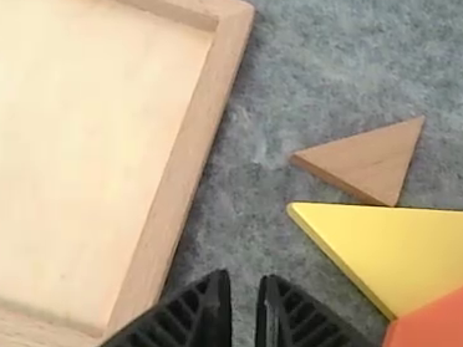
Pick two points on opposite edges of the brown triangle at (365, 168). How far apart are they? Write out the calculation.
True size ~ 2.2 cm
Endpoints: (356, 135), (376, 204)
Apparent size = sqrt((376 - 356)**2 + (204 - 135)**2) = 72 px
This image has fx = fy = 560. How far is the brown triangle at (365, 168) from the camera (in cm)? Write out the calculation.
Distance = focal length * true size / apparent size = 560 * 2.2 / 72 = 17.1 cm
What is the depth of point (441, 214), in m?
0.170
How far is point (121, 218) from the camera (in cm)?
16.1
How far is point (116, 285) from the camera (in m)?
0.155
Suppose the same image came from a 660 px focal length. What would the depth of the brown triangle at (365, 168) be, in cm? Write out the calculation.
Distance = focal length * true size / apparent size = 660 * 2.2 / 72 = 20.2 cm
